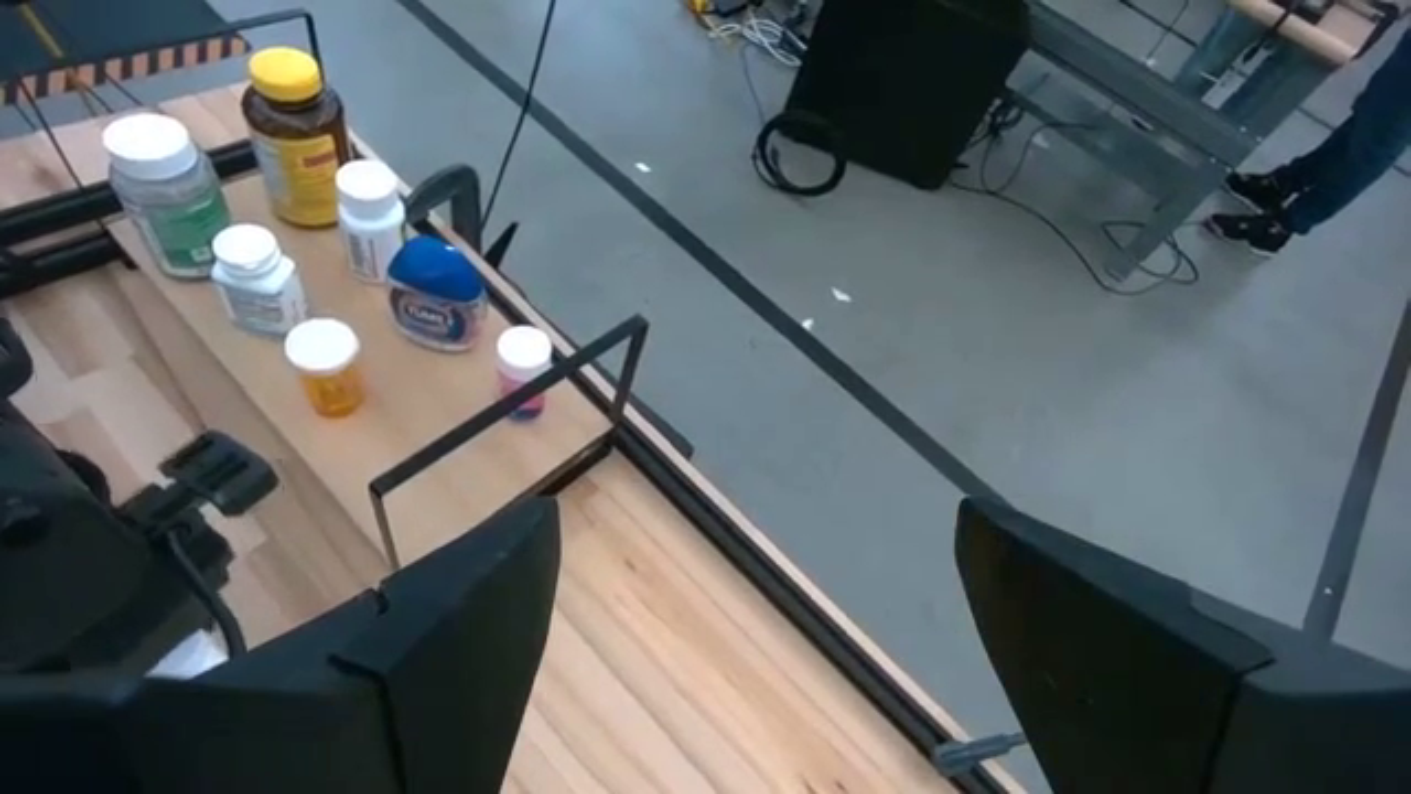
(1) Suppose the robot is aiming for the white medicine bottle located at (369, 199) but is positioned above the white cap located at (148, 144) by mistake. To fix this, should it move left or right?
Solution: Right.
(2) Scanning this image right to left, as in Arabic, would you reach the printed label located at (296, 162) before or after the centre?
Solution: After.
(3) Sliding the white medicine bottle located at (369, 199) straight sideways out of the frame, which way is the longer trip, left or right?
Solution: Right.
